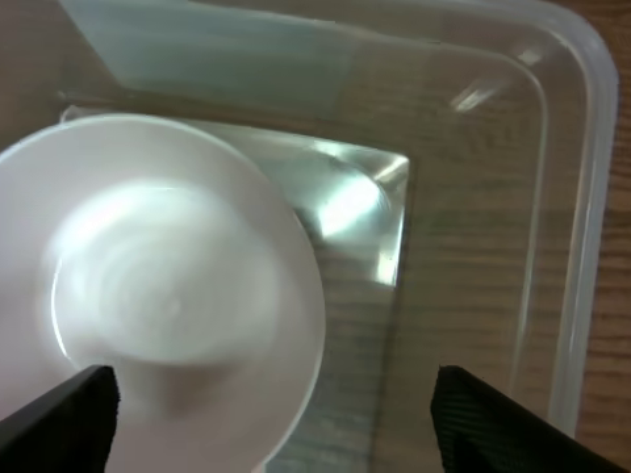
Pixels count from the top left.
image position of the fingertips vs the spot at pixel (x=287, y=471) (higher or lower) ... higher
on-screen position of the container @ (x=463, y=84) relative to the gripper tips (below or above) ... above
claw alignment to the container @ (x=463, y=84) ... right 3.4 in, up 2.1 in
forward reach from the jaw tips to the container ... 5.1 in
